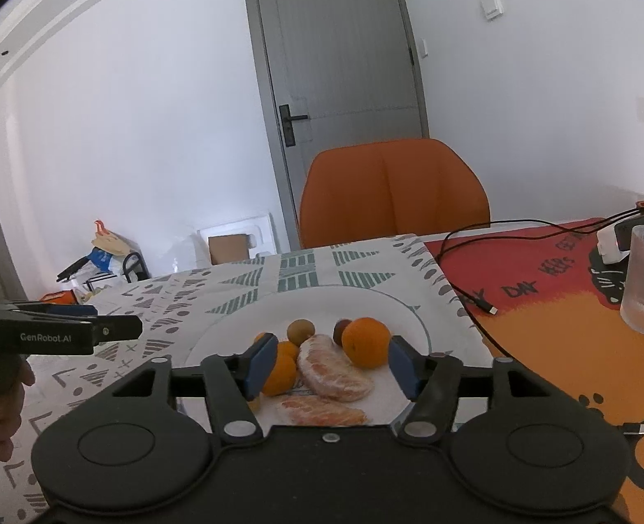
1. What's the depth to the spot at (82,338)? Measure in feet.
0.4 feet
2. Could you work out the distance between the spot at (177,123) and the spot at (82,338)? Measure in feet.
5.6 feet
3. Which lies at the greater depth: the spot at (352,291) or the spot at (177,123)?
The spot at (177,123)
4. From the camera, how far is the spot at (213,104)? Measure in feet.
4.8 feet
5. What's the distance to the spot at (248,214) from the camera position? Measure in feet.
5.6 feet
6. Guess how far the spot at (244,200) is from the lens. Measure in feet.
5.5 feet
